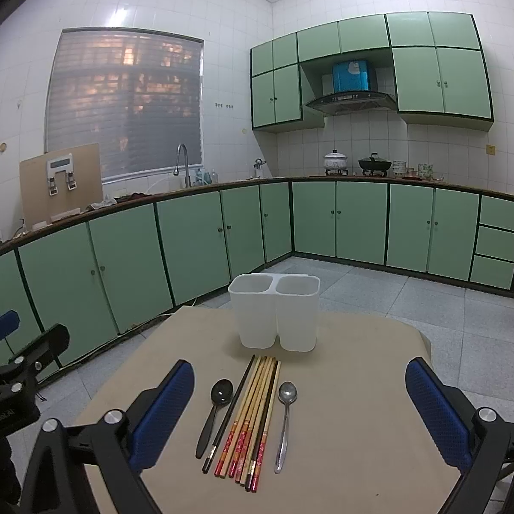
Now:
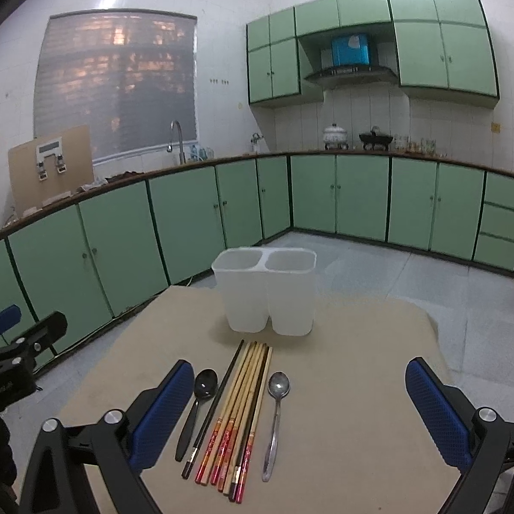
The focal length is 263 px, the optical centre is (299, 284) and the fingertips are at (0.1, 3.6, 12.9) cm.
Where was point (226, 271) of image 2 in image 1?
[240, 294]
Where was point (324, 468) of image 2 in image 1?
[329, 462]
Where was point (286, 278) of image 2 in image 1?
[294, 300]
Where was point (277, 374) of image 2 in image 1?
[285, 384]
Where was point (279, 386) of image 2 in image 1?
[288, 394]
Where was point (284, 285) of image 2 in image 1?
[292, 307]
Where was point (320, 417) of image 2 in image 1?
[325, 419]
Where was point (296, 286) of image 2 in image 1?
[303, 307]
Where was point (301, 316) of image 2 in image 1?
[306, 334]
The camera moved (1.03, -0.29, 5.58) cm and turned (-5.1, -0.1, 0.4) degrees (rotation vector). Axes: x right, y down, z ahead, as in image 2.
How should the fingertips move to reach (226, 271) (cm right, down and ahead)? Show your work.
Match in image 1: (240, 294)
Lens distortion: too large to triangulate
Depth ≈ 35.4 cm
Right of the camera ≈ -10.2 cm
Down from the camera ≈ -1.8 cm
From the fingertips = (right, down, depth) − fingertips = (-10.2, -1.8, 35.4) − (0.1, 3.6, 12.9) = (-10.3, -5.4, 22.5) cm
Between the fingers? no
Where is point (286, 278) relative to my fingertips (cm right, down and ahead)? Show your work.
Match in image 1: (294, 300)
Lens distortion: small
Without the rotation = (294, 300) rotated by (5.1, 0.1, -0.4) degrees = (294, 277)
Disparity in x = 294 − 286 = 8 px, too small to triangulate
Depth ≈ 35.0 cm
Right of the camera = (x − centre x) × depth / focal length = (286 − 299) × 35.0 / 263 = -1.7 cm
Down from the camera = (y − centre y) × depth / focal length = (278 − 284) × 35.0 / 263 = -0.8 cm
From the fingertips = (right, down, depth) − fingertips = (-1.7, -0.8, 35.0) − (0.1, 3.6, 12.9) = (-1.8, -4.4, 22.1) cm
Between the fingers? no
